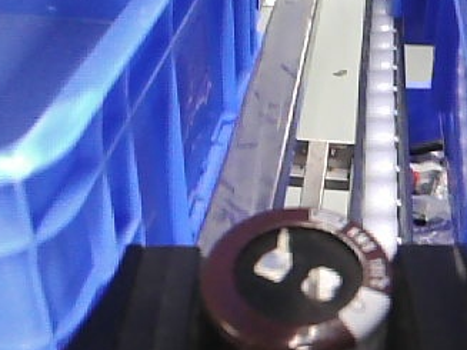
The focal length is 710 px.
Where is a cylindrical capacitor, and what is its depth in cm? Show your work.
Pixel: (294, 280)
Opposite edges: (219, 339), (383, 339)
Apparent size = 383 - 219 = 164 px
Physical size ≈ 2.2 cm
Depth = focal length · physical size / apparent size = 710 · 2.2 / 164 = 9.5 cm
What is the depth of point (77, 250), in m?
0.25
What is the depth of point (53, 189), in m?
0.22
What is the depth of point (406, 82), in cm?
60.6
